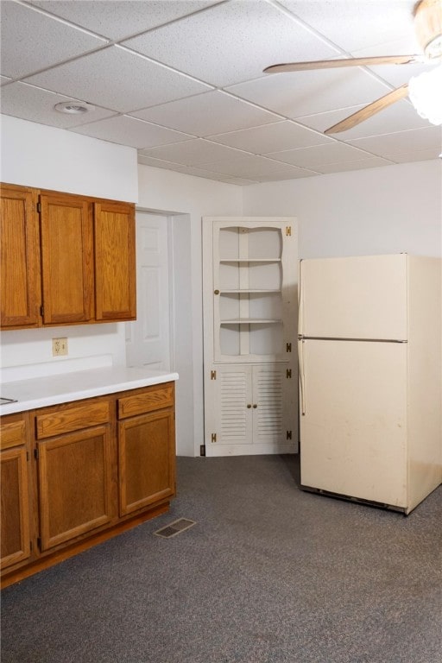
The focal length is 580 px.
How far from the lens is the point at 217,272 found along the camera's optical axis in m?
4.88

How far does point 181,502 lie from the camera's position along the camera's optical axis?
3.89 metres

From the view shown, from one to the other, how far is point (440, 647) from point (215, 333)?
3.01 m

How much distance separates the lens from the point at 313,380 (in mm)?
3963

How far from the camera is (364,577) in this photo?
2893 mm

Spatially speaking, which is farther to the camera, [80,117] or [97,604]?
[80,117]

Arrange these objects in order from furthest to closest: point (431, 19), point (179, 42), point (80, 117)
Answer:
point (80, 117), point (179, 42), point (431, 19)

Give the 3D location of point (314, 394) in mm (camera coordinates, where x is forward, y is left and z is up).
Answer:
(3967, -642, -435)

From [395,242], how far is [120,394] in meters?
2.50

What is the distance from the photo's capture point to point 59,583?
286cm

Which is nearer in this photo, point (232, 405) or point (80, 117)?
point (80, 117)

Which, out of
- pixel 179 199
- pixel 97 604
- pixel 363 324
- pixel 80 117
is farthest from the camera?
pixel 179 199

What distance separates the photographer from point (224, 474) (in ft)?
14.6

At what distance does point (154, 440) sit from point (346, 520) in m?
1.29

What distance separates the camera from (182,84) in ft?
8.69

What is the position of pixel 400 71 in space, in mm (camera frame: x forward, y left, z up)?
(2578, -798, 1160)

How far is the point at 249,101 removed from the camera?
114 inches

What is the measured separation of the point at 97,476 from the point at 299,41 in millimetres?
2374

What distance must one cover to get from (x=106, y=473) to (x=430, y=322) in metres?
2.34

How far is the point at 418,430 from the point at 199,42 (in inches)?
108

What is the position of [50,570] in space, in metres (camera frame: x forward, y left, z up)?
(2.99, 0.88, -1.23)

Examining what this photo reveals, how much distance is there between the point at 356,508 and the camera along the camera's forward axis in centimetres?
376

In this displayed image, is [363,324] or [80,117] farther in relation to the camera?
[363,324]
